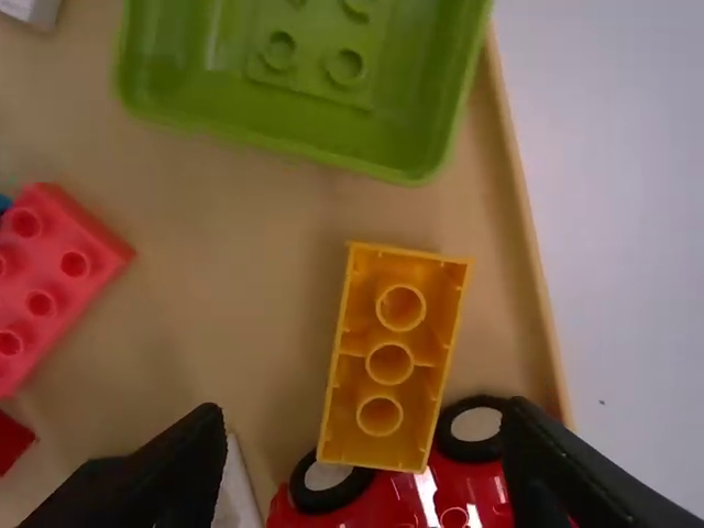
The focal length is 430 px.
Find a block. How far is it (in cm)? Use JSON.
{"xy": [402, 294], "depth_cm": 12.3}
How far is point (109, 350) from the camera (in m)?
0.142
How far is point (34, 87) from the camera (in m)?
0.123
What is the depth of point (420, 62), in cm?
11.7
